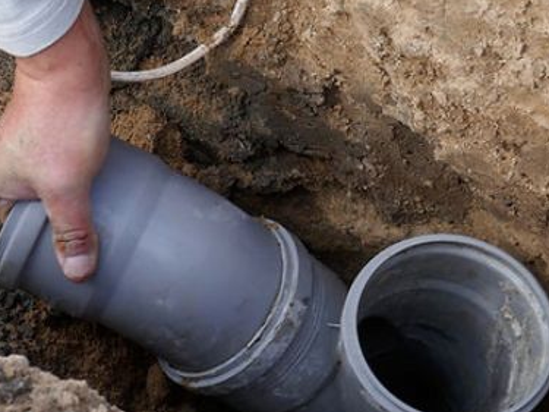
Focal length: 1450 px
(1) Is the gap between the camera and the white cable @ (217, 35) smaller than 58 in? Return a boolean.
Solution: True
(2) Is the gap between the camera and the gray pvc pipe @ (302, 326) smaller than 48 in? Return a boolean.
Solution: True
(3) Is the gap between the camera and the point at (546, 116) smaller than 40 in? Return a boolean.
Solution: True
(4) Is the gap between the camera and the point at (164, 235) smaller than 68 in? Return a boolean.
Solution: True
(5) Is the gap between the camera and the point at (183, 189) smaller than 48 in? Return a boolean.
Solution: True
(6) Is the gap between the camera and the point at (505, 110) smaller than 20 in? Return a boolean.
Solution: False
